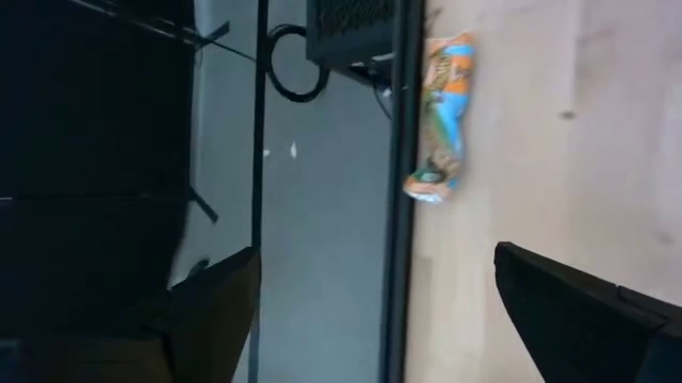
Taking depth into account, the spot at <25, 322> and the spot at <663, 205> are 2.03 m apart.
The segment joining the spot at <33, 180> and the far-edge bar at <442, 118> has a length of 1.74 m.
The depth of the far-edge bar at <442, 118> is 0.26 m.
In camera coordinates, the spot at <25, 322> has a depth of 1.44 m.
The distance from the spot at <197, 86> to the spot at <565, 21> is 1.93 m.
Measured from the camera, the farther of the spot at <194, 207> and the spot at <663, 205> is the spot at <194, 207>.
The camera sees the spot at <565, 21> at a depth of 0.24 m.
